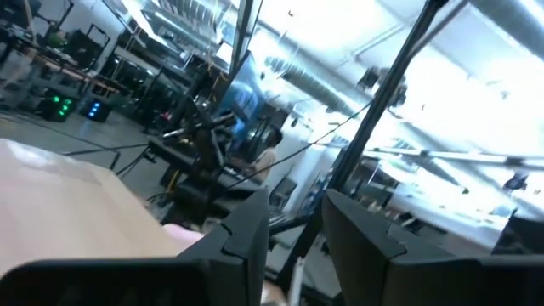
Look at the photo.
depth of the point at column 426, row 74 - 289.0 centimeters
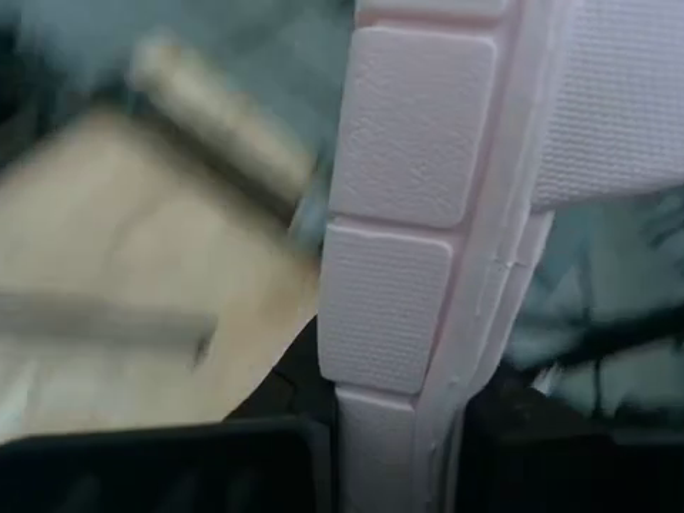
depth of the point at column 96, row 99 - 56.6 centimeters
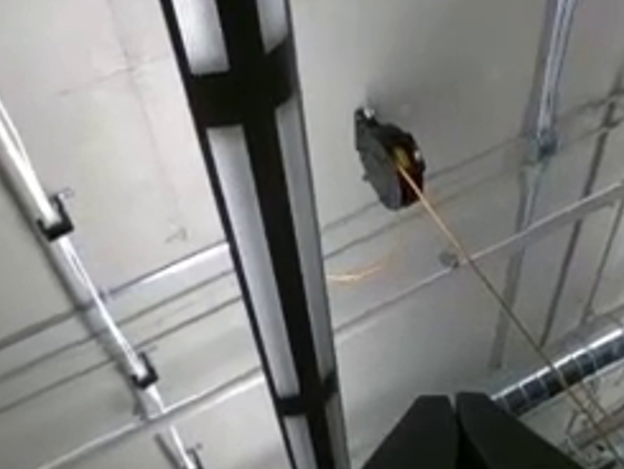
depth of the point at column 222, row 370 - 339.1 centimeters
